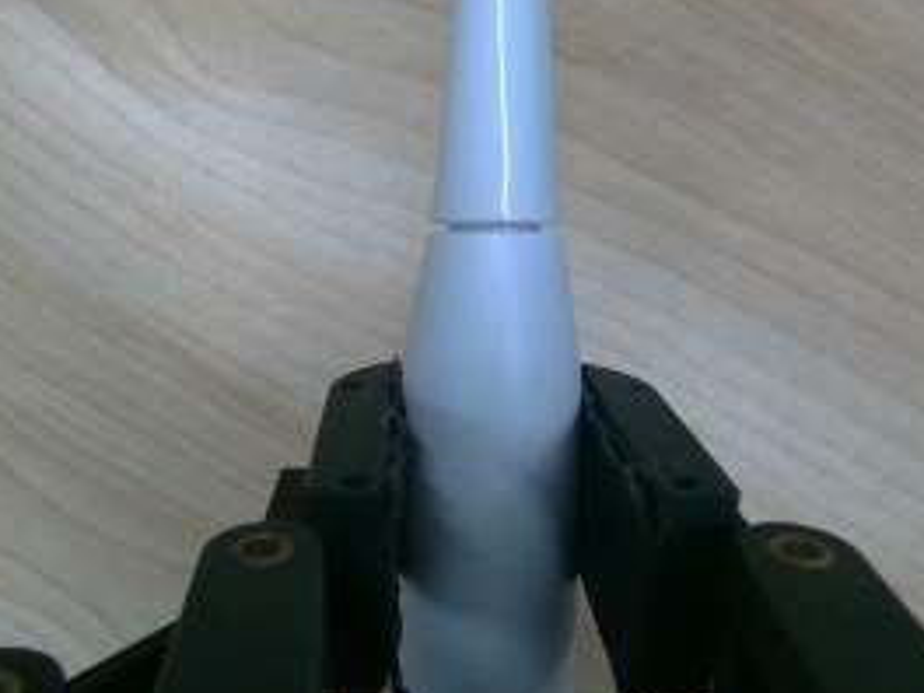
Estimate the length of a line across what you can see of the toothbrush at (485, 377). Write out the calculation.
Actual span ≈ 2.1 cm
Edge pixels: (403, 376), (578, 380)
Span in the image = √((578 - 403)² + (380 - 376)²) = 175 px
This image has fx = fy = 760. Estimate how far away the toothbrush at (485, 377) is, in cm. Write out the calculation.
Distance = focal length · actual span / span in the image = 760 · 2.1 / 175 = 9.1 cm
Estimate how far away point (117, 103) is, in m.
0.146
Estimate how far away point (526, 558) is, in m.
0.090
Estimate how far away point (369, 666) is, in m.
0.078
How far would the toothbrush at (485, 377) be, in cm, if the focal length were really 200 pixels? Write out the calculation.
Distance = focal length · actual span / span in the image = 200 · 2.1 / 175 = 2.4 cm
